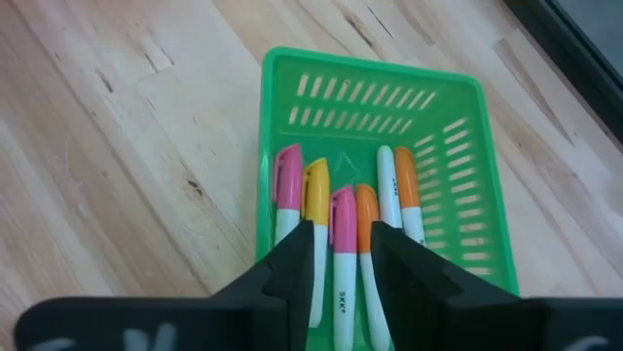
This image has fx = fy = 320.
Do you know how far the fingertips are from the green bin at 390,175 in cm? 8.8 centimeters
